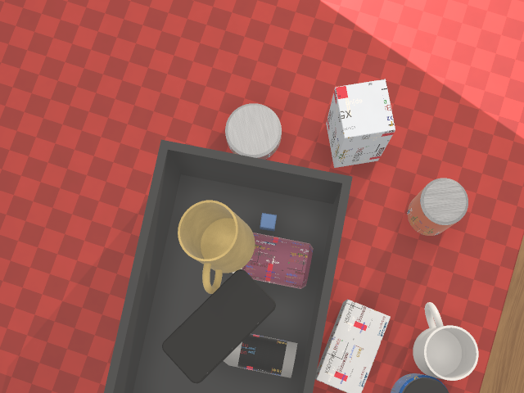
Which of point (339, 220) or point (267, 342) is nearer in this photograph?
point (339, 220)

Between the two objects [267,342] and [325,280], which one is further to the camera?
[267,342]

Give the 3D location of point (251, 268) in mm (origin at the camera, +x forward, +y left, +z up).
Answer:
(1211, 15, -102)

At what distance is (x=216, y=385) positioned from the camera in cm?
124.2

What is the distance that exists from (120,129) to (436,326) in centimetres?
55.8

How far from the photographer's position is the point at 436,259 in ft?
4.177

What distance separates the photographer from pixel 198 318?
1.142m

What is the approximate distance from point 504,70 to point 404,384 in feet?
1.687

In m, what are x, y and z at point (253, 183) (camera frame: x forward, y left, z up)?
(1.254, 0.013, 0.019)

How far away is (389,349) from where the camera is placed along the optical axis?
4.105 feet

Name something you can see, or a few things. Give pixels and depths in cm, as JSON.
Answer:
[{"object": "cube", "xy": [268, 222], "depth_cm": 126.1}, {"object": "phone", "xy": [219, 326], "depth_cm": 113.6}]

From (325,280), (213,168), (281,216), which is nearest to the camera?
(325,280)

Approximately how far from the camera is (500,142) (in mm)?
1303

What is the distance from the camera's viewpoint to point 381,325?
1.183 m

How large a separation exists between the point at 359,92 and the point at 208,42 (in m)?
0.320

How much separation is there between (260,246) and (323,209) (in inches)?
5.19

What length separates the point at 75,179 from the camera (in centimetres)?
130.1

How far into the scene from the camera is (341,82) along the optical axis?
1.323 metres
